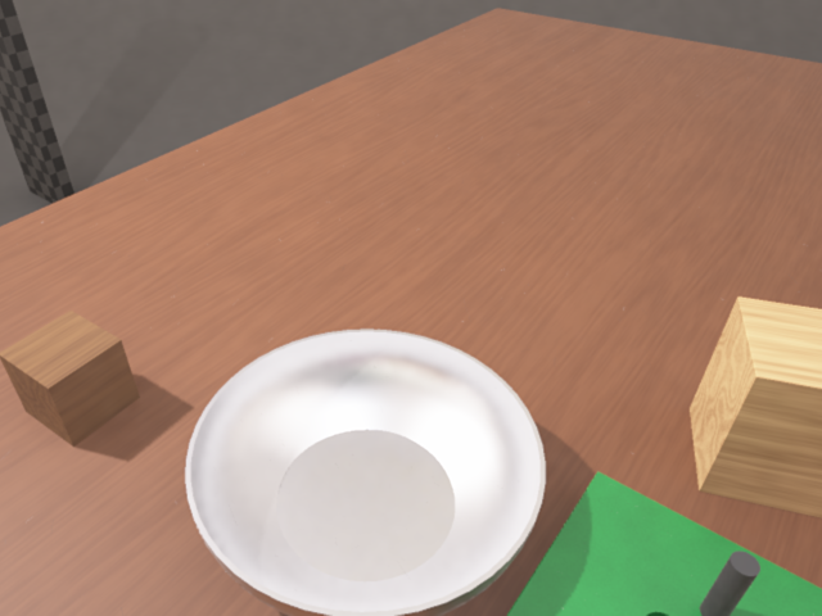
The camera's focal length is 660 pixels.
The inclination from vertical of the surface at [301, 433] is 63 deg.
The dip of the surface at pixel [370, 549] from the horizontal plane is 0 deg.
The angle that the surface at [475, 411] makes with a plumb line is 40 deg.
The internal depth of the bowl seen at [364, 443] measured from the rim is 4.0 cm.
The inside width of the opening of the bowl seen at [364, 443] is 15.3 cm.
